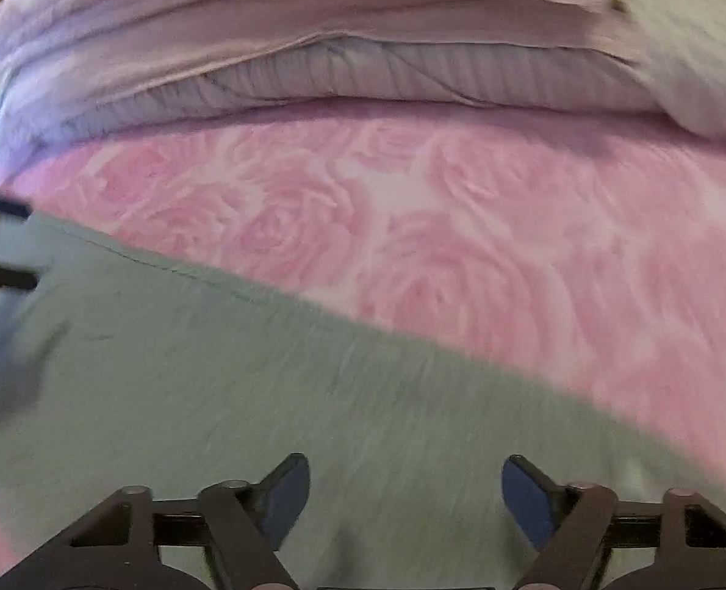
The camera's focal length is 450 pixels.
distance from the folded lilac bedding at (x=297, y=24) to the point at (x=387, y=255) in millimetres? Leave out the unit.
237

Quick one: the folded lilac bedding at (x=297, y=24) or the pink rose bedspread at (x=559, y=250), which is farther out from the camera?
folded lilac bedding

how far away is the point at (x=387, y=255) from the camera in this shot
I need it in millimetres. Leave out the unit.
301

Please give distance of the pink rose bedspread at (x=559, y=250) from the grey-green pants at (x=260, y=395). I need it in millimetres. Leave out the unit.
210

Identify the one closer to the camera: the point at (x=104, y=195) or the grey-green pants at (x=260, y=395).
grey-green pants at (x=260, y=395)

